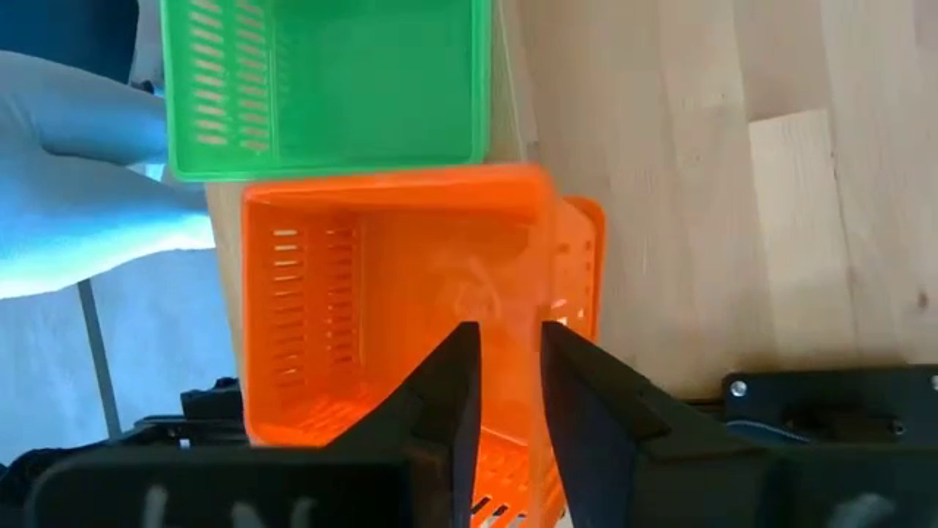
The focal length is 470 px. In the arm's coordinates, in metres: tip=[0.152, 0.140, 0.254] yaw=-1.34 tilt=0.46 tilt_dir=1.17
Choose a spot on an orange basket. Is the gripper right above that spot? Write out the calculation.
Orange basket: pixel (389, 257)
Where the gripper would land: (610, 255)
Offset right in the picture ≈ -0.098 m
Offset up in the picture ≈ 0.008 m
Picture right, in the arm's axes = (cos(yaw), sin(yaw)) = (cos(-1.34), sin(-1.34)) = (0.229, -0.973)
Picture up, in the arm's axes = (-sin(yaw), cos(yaw)) = (0.973, 0.229)
Move = offset right × picture right + offset up × picture up = -0.098 × (0.229, -0.973) + 0.008 × (0.973, 0.229) = (-0.015, 0.097) m
Goal = tip + move = (0.152, 0.140) + (-0.015, 0.097) = (0.137, 0.237) m
Length of the move = √((-0.015)² + 0.097²) = 0.098 m
Lined up (within 0.02 m)? 0.098 ≥ 0.02, so no
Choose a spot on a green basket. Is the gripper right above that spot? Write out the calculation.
Green basket: pixel (324, 87)
Where the gripper would land: (610, 255)
Offset right in the picture ≈ -0.147 m
Offset up in the picture ≈ 0.101 m
Picture right, in the arm's axes = (cos(yaw), sin(yaw)) = (cos(-1.34), sin(-1.34)) = (0.229, -0.973)
Picture up, in the arm's axes = (-sin(yaw), cos(yaw)) = (0.973, 0.229)
Move = offset right × picture right + offset up × picture up = -0.147 × (0.229, -0.973) + 0.101 × (0.973, 0.229) = (0.065, 0.166) m
Goal = tip + move = (0.152, 0.140) + (0.065, 0.166) = (0.217, 0.306) m
Length of the move = √(0.065² + 0.166²) = 0.178 m
Lined up (within 0.02 m)? 0.178 ≥ 0.02, so no
